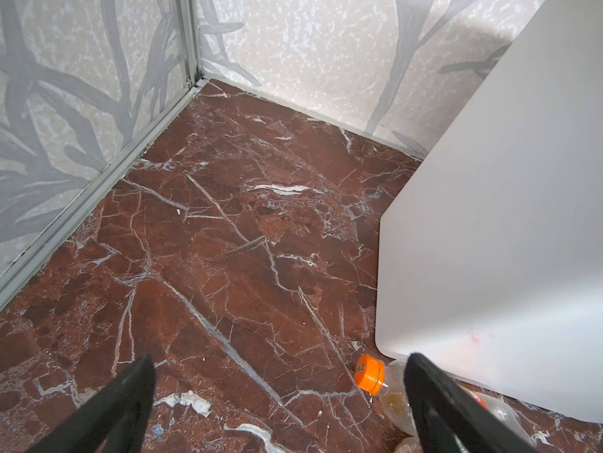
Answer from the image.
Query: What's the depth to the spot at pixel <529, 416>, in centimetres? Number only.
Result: 31.7
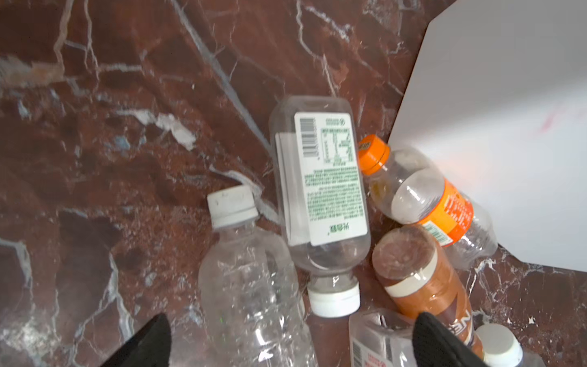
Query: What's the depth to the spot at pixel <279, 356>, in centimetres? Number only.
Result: 16.2
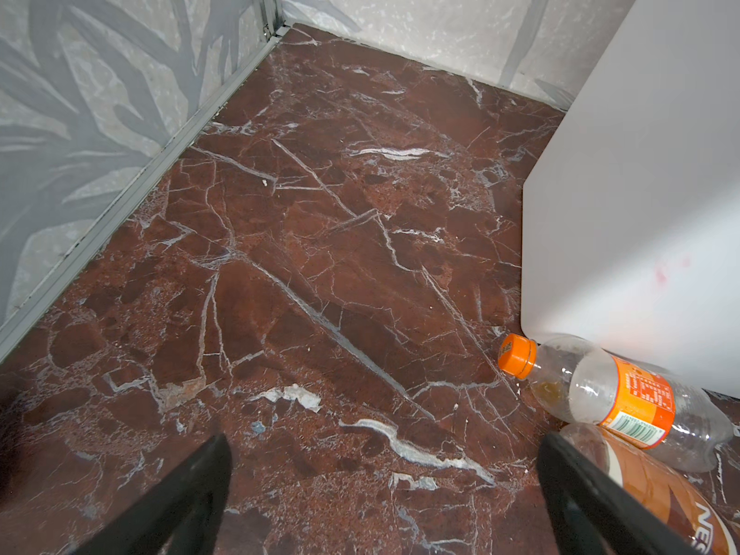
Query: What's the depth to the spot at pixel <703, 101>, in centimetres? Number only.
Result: 14.4
